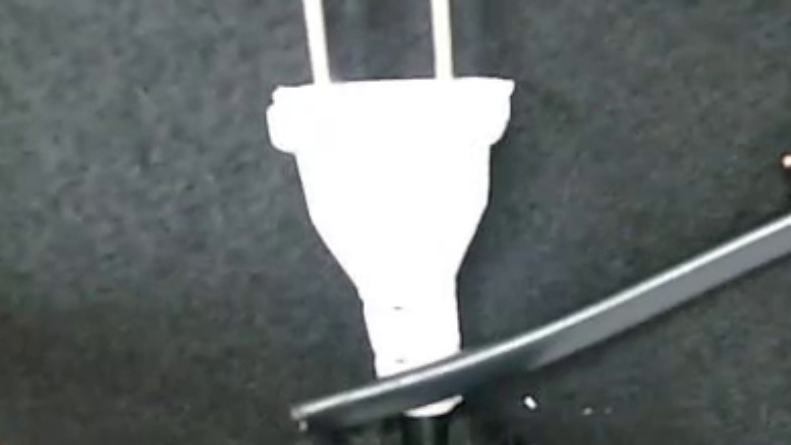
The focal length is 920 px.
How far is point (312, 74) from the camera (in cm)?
10.3
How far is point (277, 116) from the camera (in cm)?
10.1
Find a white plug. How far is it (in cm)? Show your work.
Pixel: (393, 151)
Opposite edges: (268, 129), (489, 173)
Apparent size = √((489 − 268)² + (173 − 129)²) = 225 px
Physical size ≈ 2.5 cm
Depth = focal length × physical size / apparent size = 920 × 2.5 / 225 = 10.2 cm
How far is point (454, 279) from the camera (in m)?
0.111
